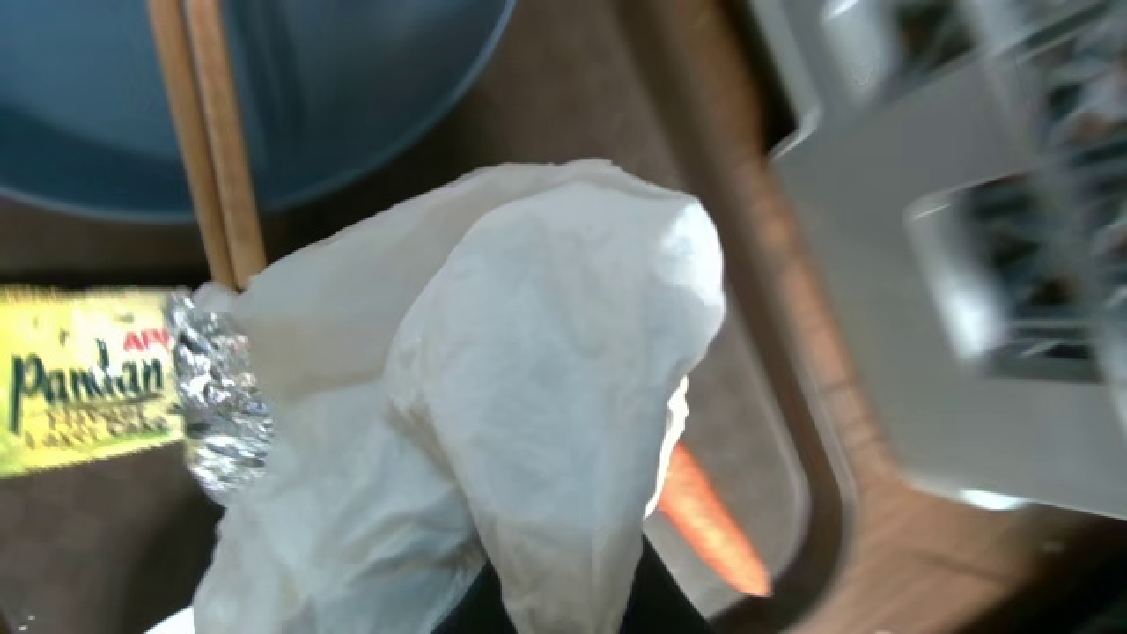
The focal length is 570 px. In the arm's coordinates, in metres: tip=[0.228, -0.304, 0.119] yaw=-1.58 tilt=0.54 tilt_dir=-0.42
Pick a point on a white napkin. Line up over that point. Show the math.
White napkin: pixel (506, 377)
Where the gripper would land: (489, 418)
Gap right in the image ≈ -0.009 m (measured in the arm's xy plane; from this camera angle, the point appears right of the landing spot)
Gap up in the image ≈ 0.024 m
Image right, in the arm's axes = (cos(yaw), sin(yaw)) = (cos(-1.58), sin(-1.58)) = (-0.009, -1.000)
Image up, in the arm's axes = (-sin(yaw), cos(yaw)) = (1.000, -0.009)
Move = gap right × image right + gap up × image up = -0.009 × (-0.009, -1.000) + 0.024 × (1.000, -0.009) = (0.024, 0.009) m
Target = tip + move = (0.228, -0.304) + (0.024, 0.009) = (0.252, -0.295) m
Distance to move = √(0.024² + 0.009²) = 0.026 m
Lined up before the move (within 0.02 m)? 0.026 ≥ 0.02, so no
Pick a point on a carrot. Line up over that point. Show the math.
Carrot: pixel (691, 504)
Where the gripper would land: (489, 418)
Gap right in the image ≈ 0.070 m
Gap up in the image ≈ -0.029 m
Image right, in the arm's axes = (cos(yaw), sin(yaw)) = (cos(-1.58), sin(-1.58)) = (-0.009, -1.000)
Image up, in the arm's axes = (-sin(yaw), cos(yaw)) = (1.000, -0.009)
Move = gap right × image right + gap up × image up = 0.070 × (-0.009, -1.000) + (-0.029) × (1.000, -0.009) = (-0.030, -0.070) m
Target = tip + move = (0.228, -0.304) + (-0.030, -0.070) = (0.198, -0.374) m
Distance to move = √((-0.030)² + (-0.070)²) = 0.076 m
Lined up before the move (within 0.02 m)? 0.076 ≥ 0.02, so no
